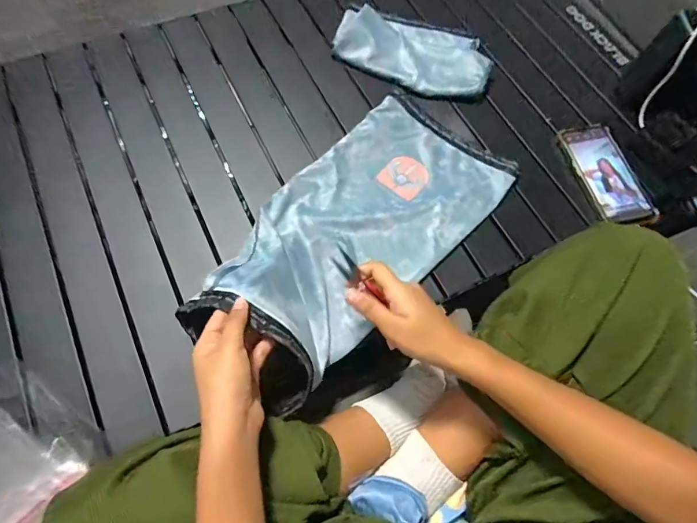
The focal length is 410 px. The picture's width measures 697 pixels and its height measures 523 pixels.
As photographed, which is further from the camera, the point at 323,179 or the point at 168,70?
the point at 168,70

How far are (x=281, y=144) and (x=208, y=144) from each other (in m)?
0.103

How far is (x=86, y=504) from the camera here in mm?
300

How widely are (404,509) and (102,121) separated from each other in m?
0.620

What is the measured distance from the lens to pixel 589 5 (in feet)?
3.437

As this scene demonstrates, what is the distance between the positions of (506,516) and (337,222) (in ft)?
1.204

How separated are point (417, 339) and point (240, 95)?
0.450 meters

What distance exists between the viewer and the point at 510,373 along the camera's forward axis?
1.193 feet

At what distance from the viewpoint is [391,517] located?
1.337 feet

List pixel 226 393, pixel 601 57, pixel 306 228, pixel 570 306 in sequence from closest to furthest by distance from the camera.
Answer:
pixel 226 393 < pixel 570 306 < pixel 306 228 < pixel 601 57

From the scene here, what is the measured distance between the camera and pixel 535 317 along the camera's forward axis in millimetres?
420

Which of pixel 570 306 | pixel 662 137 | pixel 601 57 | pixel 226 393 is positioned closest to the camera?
pixel 226 393

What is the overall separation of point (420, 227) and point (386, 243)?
5.2 cm

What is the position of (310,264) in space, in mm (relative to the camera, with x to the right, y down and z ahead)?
(-46, 3, 493)

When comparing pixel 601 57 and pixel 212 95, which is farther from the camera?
pixel 601 57

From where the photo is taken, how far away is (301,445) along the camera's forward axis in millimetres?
379

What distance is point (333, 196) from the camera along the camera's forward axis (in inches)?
21.70

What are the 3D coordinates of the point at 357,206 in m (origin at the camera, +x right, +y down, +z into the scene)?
(0.011, -0.073, 0.543)

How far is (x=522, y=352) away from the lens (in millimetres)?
414

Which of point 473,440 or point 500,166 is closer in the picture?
point 473,440

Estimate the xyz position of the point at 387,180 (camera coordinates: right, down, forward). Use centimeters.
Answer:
(5.3, -11.2, 56.9)

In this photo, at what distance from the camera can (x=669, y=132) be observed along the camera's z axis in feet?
2.023

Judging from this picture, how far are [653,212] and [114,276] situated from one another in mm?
706
